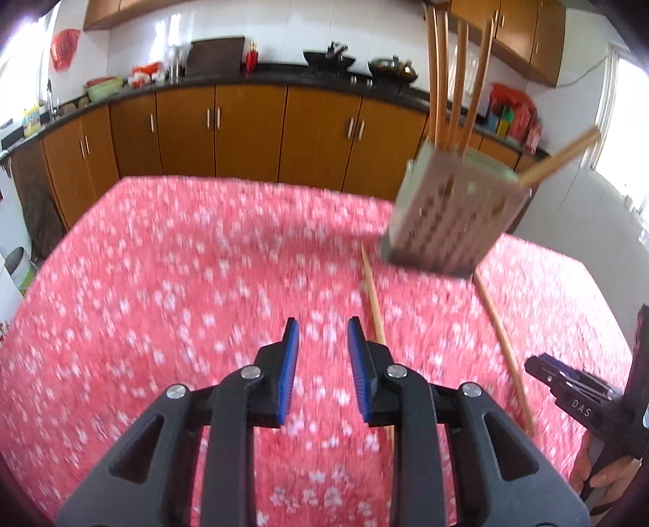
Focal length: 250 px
> Is the camera closer to the surface at 441,300 than to the surface at 259,206?
Yes
> What's the 3D distance the surface at 259,206 to the surface at 262,450?
28.1 centimeters
> Guess how far the surface at 424,207 is from the lens.
22.7 centimeters
